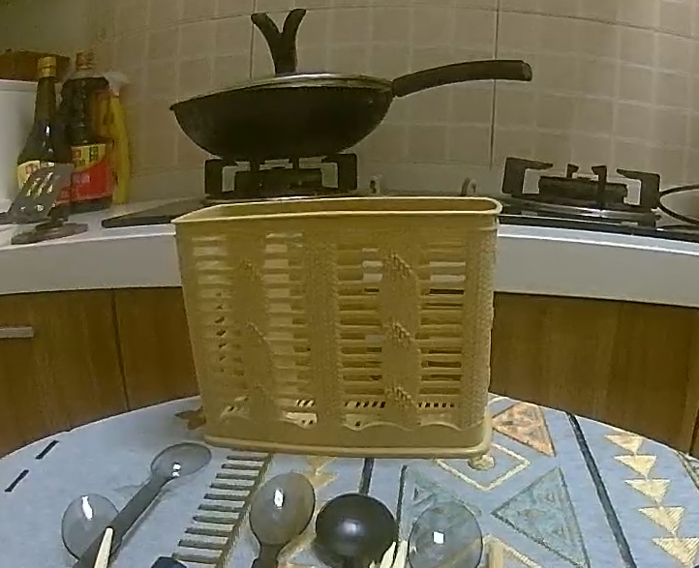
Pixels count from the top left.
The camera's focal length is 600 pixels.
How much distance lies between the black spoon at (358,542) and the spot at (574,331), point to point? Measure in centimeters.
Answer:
approximately 34.8 cm
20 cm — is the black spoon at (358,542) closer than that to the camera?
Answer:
no
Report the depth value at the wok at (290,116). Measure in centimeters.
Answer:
approximately 73.3 cm
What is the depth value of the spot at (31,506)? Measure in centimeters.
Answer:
approximately 31.1 cm
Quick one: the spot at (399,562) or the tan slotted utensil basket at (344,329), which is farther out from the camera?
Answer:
the tan slotted utensil basket at (344,329)
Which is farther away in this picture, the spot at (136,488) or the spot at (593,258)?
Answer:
the spot at (593,258)
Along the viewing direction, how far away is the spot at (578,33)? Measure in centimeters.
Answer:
approximately 98.9 cm
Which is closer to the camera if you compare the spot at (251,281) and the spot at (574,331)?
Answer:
the spot at (251,281)
